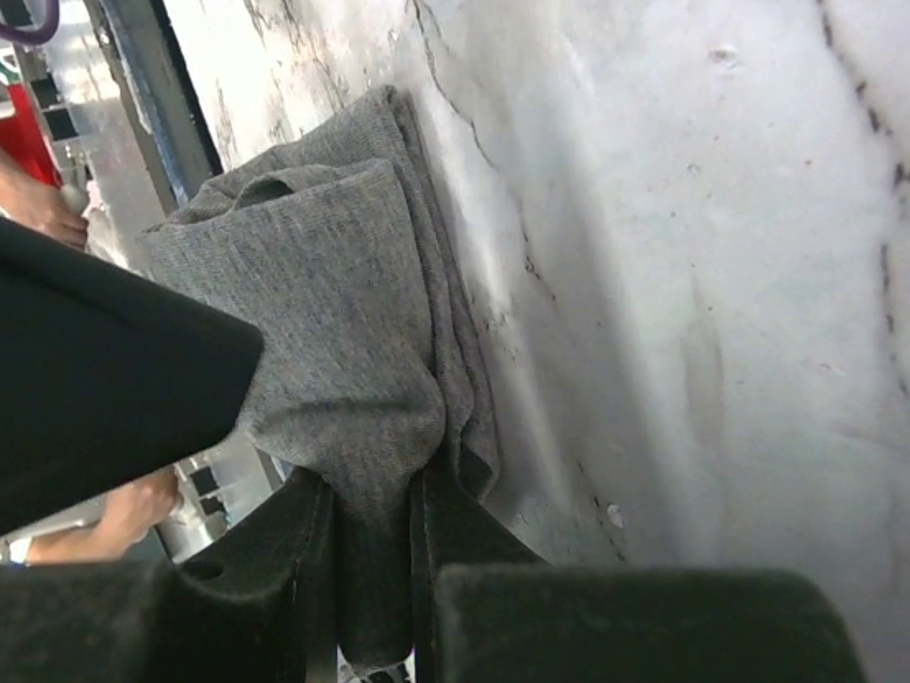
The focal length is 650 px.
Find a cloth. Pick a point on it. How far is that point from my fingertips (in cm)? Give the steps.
Where the fingertips would meet: pixel (387, 447), depth ≈ 14.9 cm
Cloth: pixel (316, 242), depth ≈ 9.9 cm
Forward = object depth - fingertip depth = 9.9 - 14.9 = -5.0 cm
Right of the fingertips ≈ -0.9 cm
Down from the fingertips ≈ -3.8 cm
Distance = √(forward² + right² + down²) = √((-5.0)² + (-0.9)² + (-3.8)²) = 6.3 cm
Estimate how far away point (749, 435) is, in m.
0.071
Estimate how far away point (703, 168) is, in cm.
6.3
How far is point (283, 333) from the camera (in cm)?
10.6
